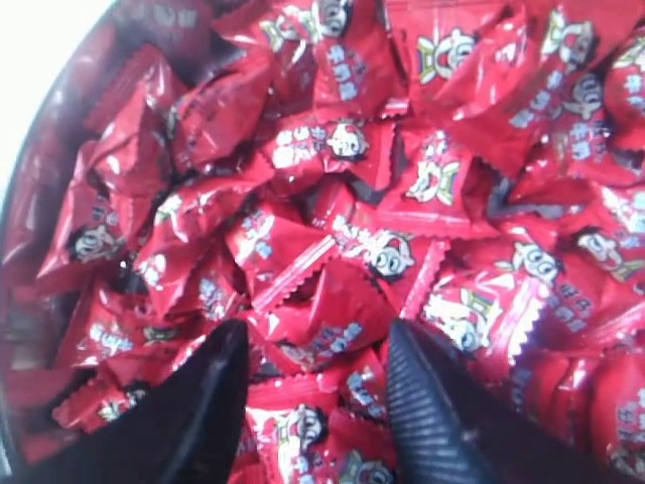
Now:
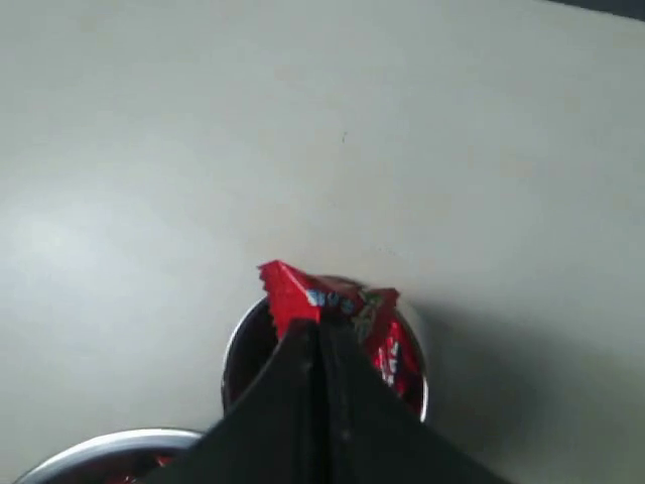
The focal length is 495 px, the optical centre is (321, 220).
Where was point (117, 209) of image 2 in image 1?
out of view
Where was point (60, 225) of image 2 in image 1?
out of view
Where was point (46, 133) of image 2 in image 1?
out of view
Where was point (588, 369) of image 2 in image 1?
out of view
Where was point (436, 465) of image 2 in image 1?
on the gripper
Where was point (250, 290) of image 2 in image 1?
out of view
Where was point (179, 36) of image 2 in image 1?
out of view
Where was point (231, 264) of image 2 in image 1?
out of view
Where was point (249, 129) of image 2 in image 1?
out of view
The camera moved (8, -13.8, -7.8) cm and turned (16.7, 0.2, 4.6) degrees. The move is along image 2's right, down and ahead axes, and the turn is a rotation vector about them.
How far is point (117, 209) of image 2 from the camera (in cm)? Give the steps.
Same point in image 1: out of view, so can't triangulate
Estimated depth ≈ 28.1 cm
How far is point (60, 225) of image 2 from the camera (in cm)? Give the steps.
Same point in image 1: out of view, so can't triangulate
Estimated depth ≈ 28.8 cm
